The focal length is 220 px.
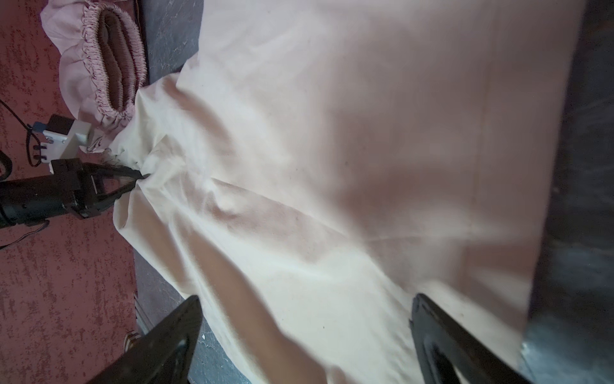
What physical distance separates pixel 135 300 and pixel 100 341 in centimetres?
11.7

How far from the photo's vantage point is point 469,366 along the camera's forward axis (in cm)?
6.2

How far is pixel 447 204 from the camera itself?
0.353 ft

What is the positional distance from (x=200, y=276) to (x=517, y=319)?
0.797ft

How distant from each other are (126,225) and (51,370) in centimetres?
53.4

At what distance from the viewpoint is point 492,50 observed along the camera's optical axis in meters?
0.09

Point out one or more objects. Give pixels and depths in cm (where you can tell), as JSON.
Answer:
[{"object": "cloth", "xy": [332, 166]}, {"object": "dusty pink shorts", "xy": [113, 66], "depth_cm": 33.3}]

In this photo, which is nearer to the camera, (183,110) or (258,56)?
(258,56)

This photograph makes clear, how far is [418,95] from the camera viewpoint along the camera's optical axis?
0.11 metres

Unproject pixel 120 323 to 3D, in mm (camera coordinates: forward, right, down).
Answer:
(619, -526, 368)

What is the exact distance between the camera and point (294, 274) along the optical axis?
15.6 centimetres

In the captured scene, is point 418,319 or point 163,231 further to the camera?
point 163,231

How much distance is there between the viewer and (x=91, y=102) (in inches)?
13.75

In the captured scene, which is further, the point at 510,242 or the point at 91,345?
the point at 91,345

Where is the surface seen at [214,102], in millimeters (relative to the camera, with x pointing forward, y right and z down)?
(189, -78, -69)

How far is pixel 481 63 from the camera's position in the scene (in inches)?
3.67

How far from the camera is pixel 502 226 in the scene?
9.5 centimetres

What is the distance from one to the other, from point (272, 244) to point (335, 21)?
13.7 cm
